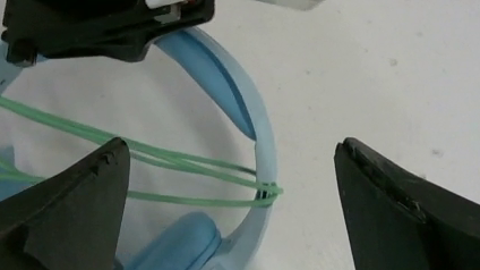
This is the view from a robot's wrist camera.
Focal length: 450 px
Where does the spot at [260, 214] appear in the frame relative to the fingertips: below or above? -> below
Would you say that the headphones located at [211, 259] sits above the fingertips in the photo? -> no
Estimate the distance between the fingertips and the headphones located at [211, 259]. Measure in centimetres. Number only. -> 10.2
